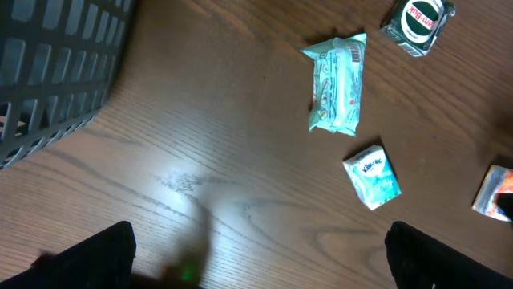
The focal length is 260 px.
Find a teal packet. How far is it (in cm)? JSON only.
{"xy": [337, 54], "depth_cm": 29.9}
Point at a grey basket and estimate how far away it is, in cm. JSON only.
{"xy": [62, 35], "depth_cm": 16.9}
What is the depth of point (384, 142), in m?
0.37
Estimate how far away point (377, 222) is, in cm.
39.3
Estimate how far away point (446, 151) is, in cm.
37.6
